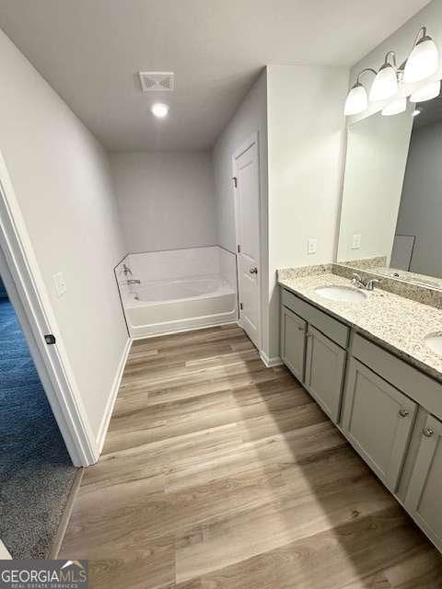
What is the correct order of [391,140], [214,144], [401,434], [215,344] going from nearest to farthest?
1. [401,434]
2. [391,140]
3. [215,344]
4. [214,144]

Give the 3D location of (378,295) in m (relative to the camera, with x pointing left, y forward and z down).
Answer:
(-1.07, 1.57, 0.01)

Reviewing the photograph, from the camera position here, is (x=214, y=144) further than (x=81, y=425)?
Yes

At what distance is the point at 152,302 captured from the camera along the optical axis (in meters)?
3.04

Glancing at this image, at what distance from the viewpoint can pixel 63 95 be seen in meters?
1.71

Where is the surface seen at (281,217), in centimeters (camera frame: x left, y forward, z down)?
(-48, 185, -62)

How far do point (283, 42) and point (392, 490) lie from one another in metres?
2.50

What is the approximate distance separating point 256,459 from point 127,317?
218 centimetres

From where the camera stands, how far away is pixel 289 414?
173cm

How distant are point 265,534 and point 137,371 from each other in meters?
1.69

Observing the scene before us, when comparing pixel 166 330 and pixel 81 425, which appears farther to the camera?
pixel 166 330

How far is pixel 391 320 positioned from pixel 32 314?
1.83 metres

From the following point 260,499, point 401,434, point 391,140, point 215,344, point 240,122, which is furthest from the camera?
point 215,344

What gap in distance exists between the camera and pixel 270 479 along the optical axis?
4.33ft

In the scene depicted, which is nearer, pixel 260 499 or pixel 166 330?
pixel 260 499

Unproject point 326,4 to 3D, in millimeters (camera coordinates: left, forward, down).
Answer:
(-513, 1122, -1413)

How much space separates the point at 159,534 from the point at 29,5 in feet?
8.17

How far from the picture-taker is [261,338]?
2342 millimetres

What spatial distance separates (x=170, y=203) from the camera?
142 inches

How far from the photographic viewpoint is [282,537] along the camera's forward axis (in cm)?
109

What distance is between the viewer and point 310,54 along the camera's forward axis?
1499mm

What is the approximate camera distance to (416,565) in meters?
0.97

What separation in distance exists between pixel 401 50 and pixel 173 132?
6.95ft
